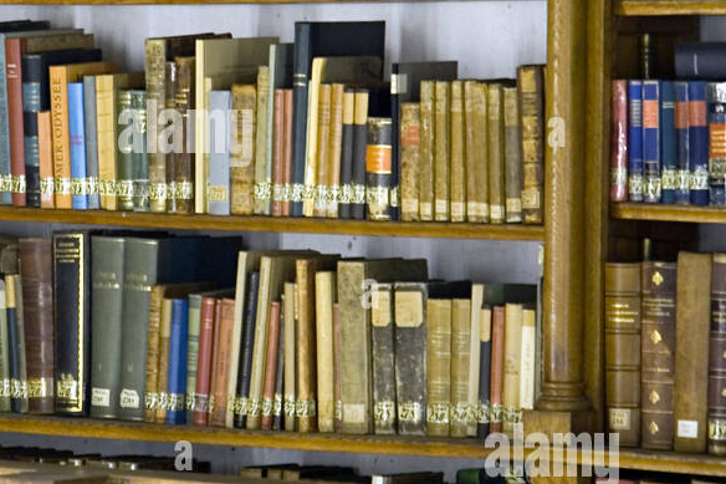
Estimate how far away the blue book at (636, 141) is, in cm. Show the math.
Endpoints: (635, 80), (636, 203)
True size ≈ 21.7 cm
Size in pixels = √((636 − 635)² + (203 − 80)²) = 123 px
Focal length ≈ 2400 px
Distance from the camera = focal length × true size ÷ size in pixels = 2400 × 21.7 ÷ 123 = 423.4 cm
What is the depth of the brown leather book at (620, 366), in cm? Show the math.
Endpoints: (622, 262), (621, 446)
True size ≈ 32.6 cm
Size in pixels = √((622 − 621)² + (446 − 262)²) = 184 px
Distance from the camera = focal length × true size ÷ size in pixels = 2400 × 32.6 ÷ 184 = 425.2 cm
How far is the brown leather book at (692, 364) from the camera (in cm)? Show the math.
Endpoints: (694, 253), (691, 452)
True size ≈ 34.4 cm
Size in pixels = √((694 − 691)² + (452 − 253)²) = 199 px
Distance from the camera = focal length × true size ÷ size in pixels = 2400 × 34.4 ÷ 199 = 414.9 cm
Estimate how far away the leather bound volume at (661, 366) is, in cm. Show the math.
Endpoints: (659, 261), (657, 450)
True size ≈ 33.1 cm
Size in pixels = √((659 − 657)² + (450 − 261)²) = 189 px
Distance from the camera = focal length × true size ÷ size in pixels = 2400 × 33.1 ÷ 189 = 420.3 cm
